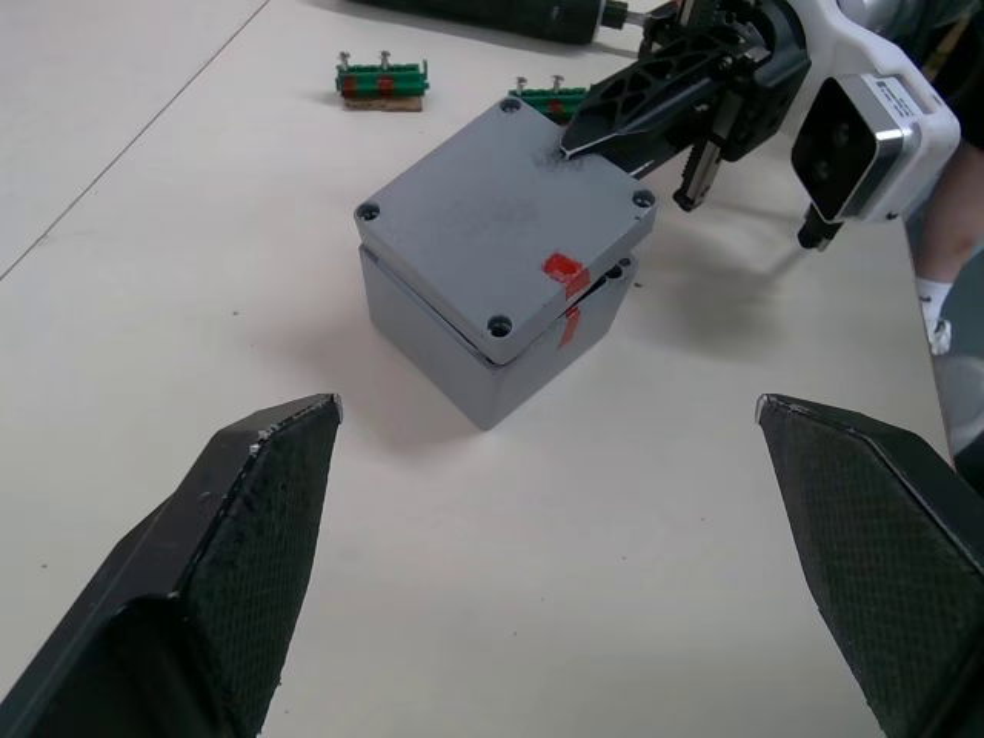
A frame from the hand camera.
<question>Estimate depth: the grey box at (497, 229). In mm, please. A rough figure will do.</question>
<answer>The camera is 190 millimetres from the grey box at (497, 229).</answer>
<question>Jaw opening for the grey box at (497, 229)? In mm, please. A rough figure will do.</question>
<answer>Just about 67 millimetres.</answer>
